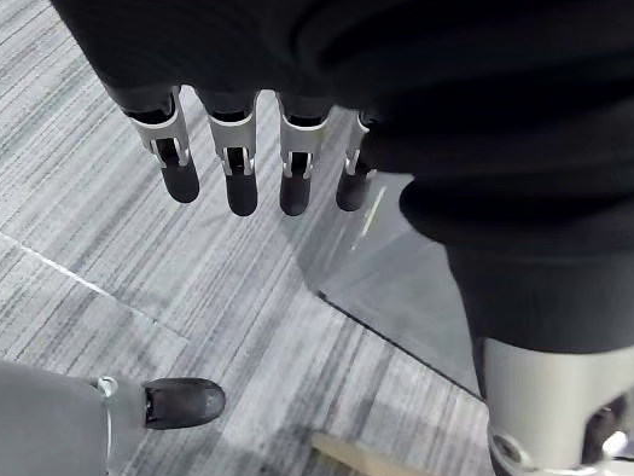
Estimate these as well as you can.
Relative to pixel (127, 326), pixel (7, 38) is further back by 106 mm.
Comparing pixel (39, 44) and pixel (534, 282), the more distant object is pixel (39, 44).
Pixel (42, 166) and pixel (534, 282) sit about 714 mm from each other.
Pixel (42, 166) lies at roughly 586 mm from the camera.
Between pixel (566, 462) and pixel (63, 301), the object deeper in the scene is pixel (63, 301).
